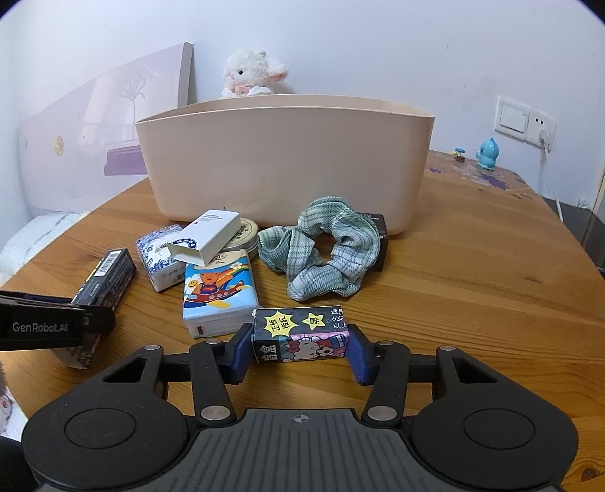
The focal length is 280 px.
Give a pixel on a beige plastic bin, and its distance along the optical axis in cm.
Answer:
(287, 159), 21.1 cm

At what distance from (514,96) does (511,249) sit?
48.5cm

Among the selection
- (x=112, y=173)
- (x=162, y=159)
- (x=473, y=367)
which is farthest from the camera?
(x=112, y=173)

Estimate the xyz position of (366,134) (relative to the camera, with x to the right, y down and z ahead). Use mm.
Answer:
(49, -98, 189)

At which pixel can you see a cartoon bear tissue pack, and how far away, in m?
(217, 293), 0.171 m

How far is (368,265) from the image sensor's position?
0.189 m

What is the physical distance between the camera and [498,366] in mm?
142

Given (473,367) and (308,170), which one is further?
(308,170)

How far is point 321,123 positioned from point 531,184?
0.672 metres

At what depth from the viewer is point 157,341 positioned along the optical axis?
0.166 m

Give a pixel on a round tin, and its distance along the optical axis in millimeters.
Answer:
(246,235), 227 millimeters

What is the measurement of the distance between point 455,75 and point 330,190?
1.758ft

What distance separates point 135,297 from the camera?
19.8 cm

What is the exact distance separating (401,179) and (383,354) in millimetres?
163

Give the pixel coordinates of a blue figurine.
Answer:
(487, 153)

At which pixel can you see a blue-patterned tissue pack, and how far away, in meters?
(157, 253), 0.207 meters

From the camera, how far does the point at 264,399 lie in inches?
5.40

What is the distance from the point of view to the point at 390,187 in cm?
21.7

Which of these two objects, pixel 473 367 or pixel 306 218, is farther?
pixel 306 218

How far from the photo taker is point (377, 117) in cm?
17.9

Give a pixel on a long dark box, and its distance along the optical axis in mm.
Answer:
(101,287), 172 mm

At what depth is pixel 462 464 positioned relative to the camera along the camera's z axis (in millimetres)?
37

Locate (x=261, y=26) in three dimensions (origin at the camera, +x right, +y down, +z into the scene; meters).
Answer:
(-0.096, -0.588, 0.501)
